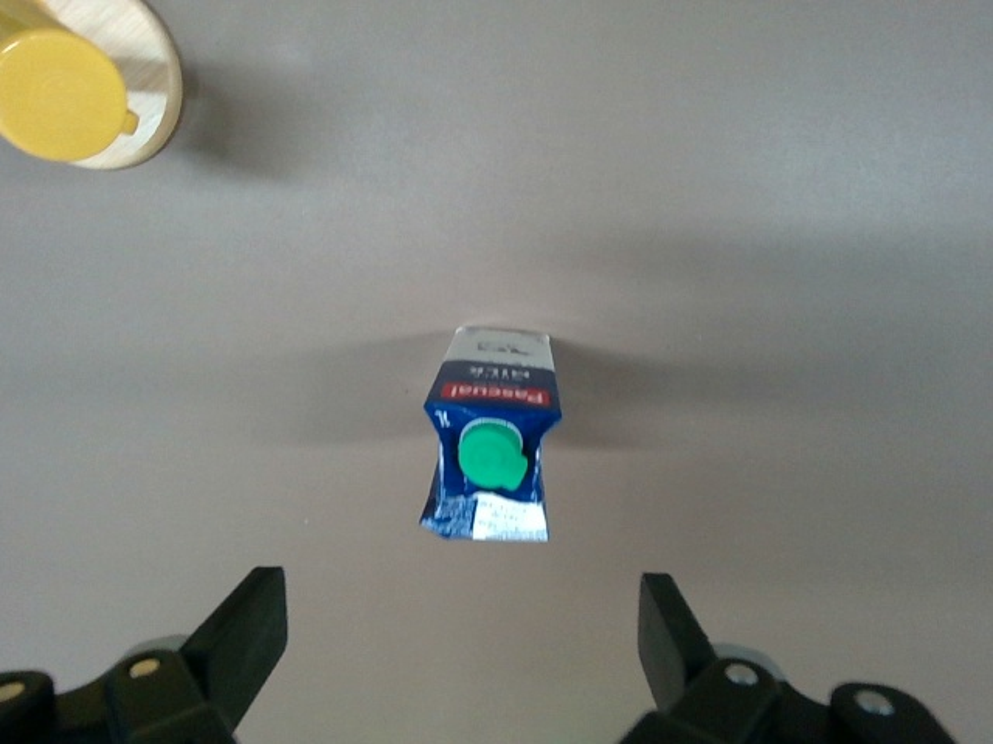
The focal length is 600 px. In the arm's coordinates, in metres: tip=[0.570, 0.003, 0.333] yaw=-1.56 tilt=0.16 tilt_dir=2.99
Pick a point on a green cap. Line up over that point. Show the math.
Green cap: pixel (491, 458)
Spot straight below the gripper: (487, 436)
Gap right in the image ≈ 0.002 m
Gap up in the image ≈ -0.011 m
Image right, in the arm's axes = (cos(yaw), sin(yaw)) = (cos(-1.56), sin(-1.56)) = (0.011, -1.000)
Image up, in the arm's axes = (-sin(yaw), cos(yaw)) = (1.000, 0.011)
Move = gap right × image right + gap up × image up = 0.002 × (0.011, -1.000) + (-0.011) × (1.000, 0.011) = (-0.011, -0.002) m
Target = tip + move = (0.570, 0.003) + (-0.011, -0.002) = (0.559, 0.001) m
Length of the move = √((-0.011)² + (-0.002)²) = 0.011 m
Lined up already (within 0.02 m)? 0.011 < 0.02, so yes
